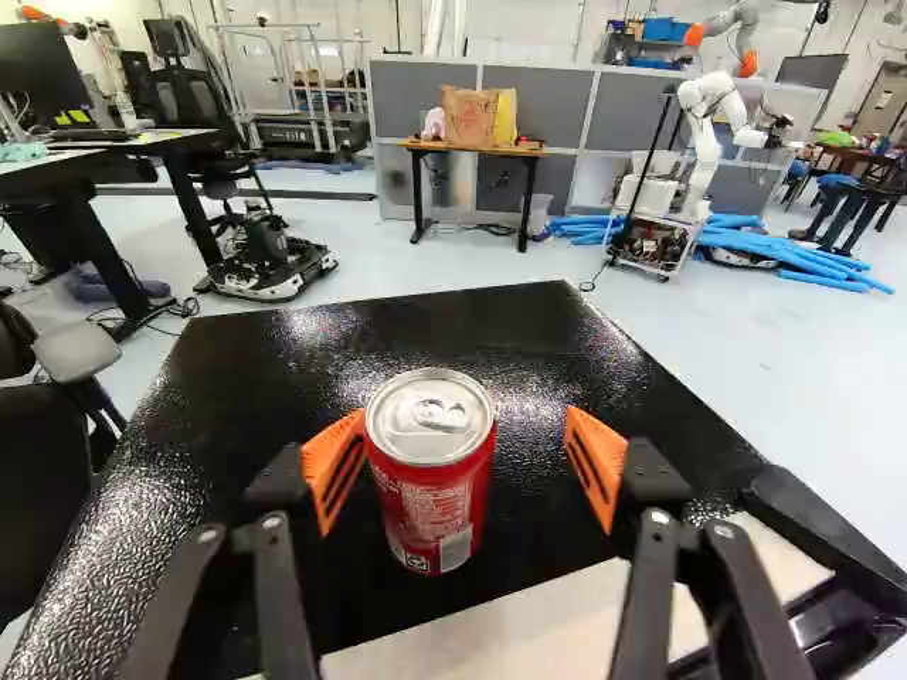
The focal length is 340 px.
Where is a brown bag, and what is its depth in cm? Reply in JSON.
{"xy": [471, 109], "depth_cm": 212.9}
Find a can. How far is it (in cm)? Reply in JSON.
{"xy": [430, 417], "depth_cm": 14.0}
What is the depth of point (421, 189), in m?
2.73
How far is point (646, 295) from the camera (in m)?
2.27
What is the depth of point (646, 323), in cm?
197.6
